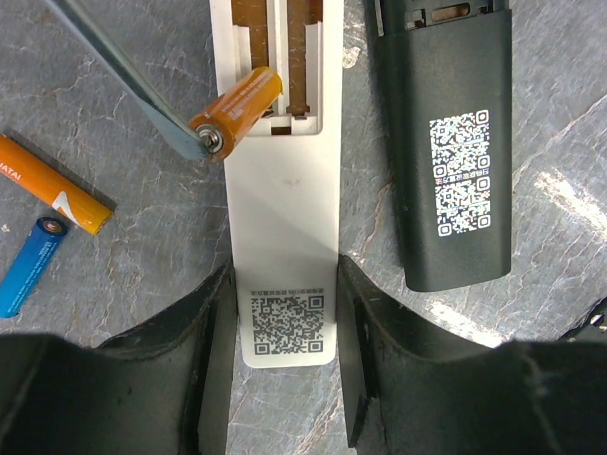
Reading this photo right to left, which comes first, the blue battery at x=48, y=234 or the orange cylindrical battery at x=234, y=112? -> The orange cylindrical battery.
A vertical partition drawn in the image halfway between the orange cylindrical battery at x=234, y=112 and the blue battery at x=48, y=234 splits the picture in two. Which part holds the blue battery at x=48, y=234: left or right? -> Left.
If a flash went off at the camera, which object would its light reach last, the orange cylindrical battery at x=234, y=112 or the blue battery at x=48, y=234? -> The blue battery.
